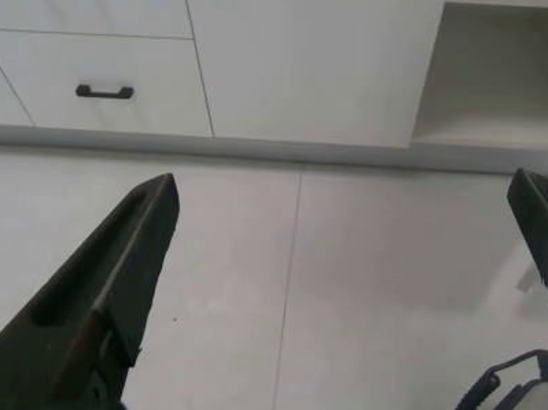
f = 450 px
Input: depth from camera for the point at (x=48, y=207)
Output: 94.7 centimeters
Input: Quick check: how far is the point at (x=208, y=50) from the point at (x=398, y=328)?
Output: 56.2 centimeters
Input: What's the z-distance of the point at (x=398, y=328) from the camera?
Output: 75.2 centimeters
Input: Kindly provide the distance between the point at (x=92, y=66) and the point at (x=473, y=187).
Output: 77.5 centimeters
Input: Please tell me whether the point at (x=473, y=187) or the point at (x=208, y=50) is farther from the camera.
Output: The point at (x=473, y=187)
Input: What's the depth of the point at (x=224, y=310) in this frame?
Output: 78.8 centimeters
